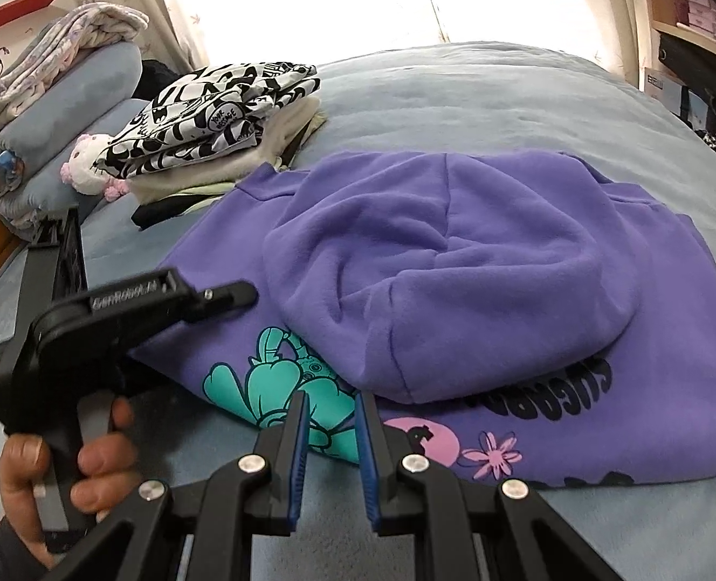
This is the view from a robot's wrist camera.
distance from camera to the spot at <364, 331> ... 15 centimeters.
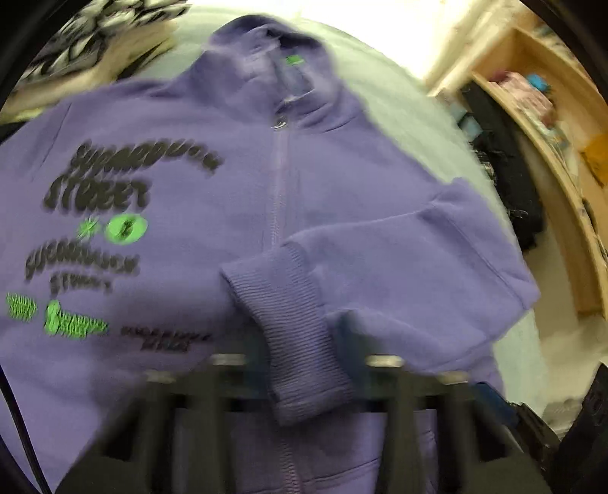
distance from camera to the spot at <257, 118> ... 19 centimeters.
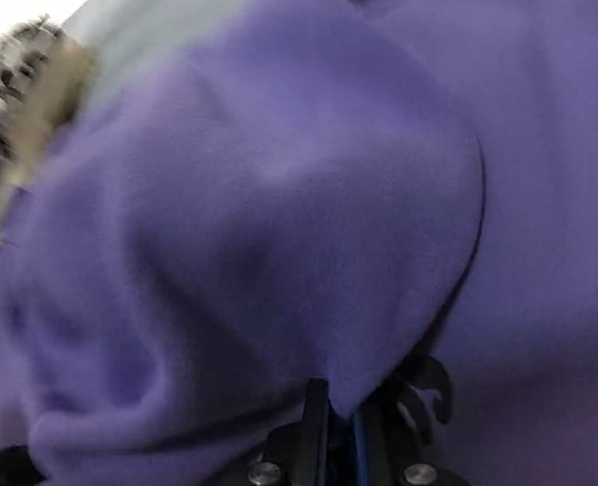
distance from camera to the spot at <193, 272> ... 11 centimeters.
